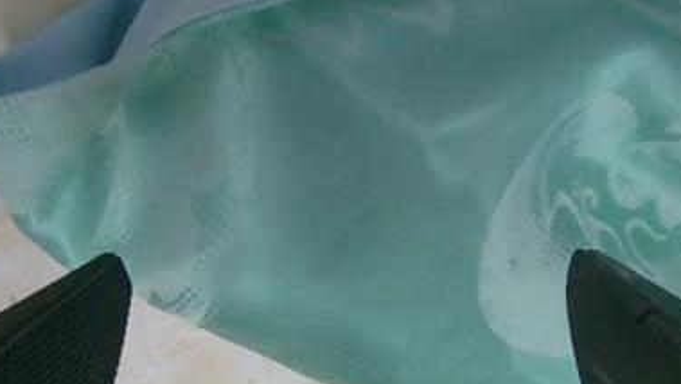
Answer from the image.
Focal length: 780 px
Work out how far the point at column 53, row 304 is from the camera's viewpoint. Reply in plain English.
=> The depth of the point at column 53, row 304 is 114 mm.
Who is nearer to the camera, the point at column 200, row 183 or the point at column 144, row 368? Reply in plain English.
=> Comparing the point at column 200, row 183 with the point at column 144, row 368, the nearer to the camera is the point at column 200, row 183.
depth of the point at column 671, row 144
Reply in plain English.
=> The range from the camera to the point at column 671, row 144 is 223 mm.
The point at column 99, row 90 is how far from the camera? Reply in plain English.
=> Relative to the camera, the point at column 99, row 90 sits at a depth of 176 mm.
